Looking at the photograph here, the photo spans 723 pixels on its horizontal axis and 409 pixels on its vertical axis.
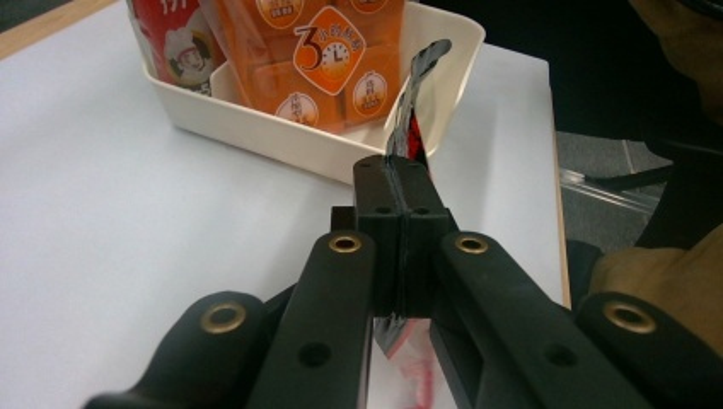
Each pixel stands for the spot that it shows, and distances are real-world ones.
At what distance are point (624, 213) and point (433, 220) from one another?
1.53 meters

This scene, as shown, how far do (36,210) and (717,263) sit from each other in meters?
0.51

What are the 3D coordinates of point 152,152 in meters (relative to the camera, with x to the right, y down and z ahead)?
(-0.163, -0.041, 0.287)

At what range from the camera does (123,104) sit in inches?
12.58

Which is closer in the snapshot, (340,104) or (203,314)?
(203,314)

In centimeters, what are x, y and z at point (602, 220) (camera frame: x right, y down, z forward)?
(83.6, 5.4, 127.4)

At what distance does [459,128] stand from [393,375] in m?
0.24

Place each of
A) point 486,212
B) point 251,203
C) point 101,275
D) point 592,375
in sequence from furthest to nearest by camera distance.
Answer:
point 486,212, point 251,203, point 101,275, point 592,375

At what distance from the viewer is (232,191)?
0.895 ft

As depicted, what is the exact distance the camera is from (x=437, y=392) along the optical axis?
198 millimetres

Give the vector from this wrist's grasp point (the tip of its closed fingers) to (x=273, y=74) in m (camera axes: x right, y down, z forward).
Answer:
(-0.064, -0.084, 0.143)

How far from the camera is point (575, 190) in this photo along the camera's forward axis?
1358mm

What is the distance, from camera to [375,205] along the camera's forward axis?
9.1 cm

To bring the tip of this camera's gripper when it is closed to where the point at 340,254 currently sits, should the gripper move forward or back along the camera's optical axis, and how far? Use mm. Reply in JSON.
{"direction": "back", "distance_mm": 33}

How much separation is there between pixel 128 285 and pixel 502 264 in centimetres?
22.5

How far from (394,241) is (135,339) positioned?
7.24 inches

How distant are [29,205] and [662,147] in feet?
1.78

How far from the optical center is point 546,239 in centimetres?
28.0

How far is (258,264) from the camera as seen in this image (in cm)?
23.7

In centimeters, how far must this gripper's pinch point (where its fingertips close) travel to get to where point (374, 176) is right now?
0.5

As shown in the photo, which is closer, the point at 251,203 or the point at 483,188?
the point at 251,203

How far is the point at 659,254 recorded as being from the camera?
357mm

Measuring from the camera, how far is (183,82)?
27.0 cm

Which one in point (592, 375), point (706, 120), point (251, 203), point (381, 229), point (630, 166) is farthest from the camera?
point (630, 166)

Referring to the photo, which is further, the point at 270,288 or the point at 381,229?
the point at 270,288

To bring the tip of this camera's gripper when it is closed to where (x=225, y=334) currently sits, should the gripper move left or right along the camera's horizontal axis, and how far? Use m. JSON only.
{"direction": "left", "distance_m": 0.025}

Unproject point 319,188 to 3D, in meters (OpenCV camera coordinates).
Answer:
(-0.032, -0.013, 0.285)
